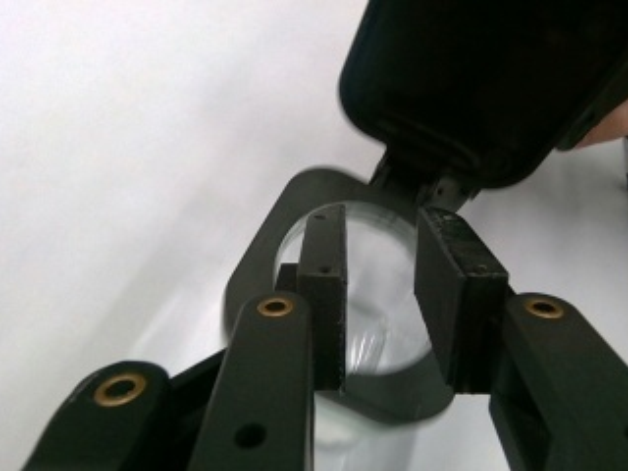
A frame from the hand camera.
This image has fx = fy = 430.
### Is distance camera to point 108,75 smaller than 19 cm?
Nope.

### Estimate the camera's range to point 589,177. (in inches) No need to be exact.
12 in.

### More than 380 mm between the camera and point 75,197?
Nope.

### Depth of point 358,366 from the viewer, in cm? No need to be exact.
12 cm.

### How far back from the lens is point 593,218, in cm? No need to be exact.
29 cm.

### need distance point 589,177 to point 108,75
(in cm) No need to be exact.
34 cm.

